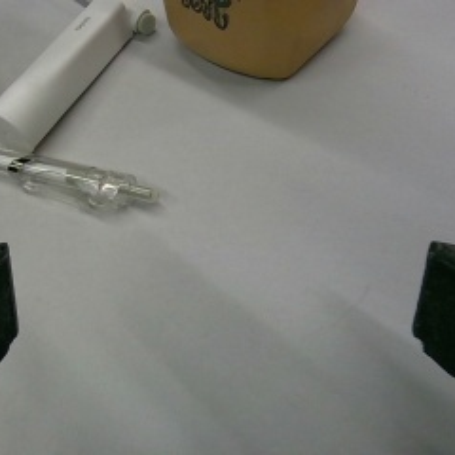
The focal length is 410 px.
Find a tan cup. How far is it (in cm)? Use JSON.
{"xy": [258, 36], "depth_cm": 15.8}
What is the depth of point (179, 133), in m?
0.173
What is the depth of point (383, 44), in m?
0.177
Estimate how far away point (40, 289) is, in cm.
14.6
